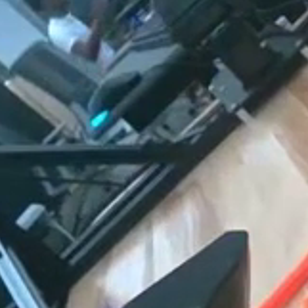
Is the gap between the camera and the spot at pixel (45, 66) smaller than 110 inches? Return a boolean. False
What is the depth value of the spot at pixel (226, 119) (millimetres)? Its depth is about 774 millimetres.
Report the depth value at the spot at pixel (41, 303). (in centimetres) It's about 76.0 centimetres away.
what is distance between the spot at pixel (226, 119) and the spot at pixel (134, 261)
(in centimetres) Just about 20.4 centimetres.
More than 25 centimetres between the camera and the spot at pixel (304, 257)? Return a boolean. True
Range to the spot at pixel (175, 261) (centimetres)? Its depth is about 61.7 centimetres.
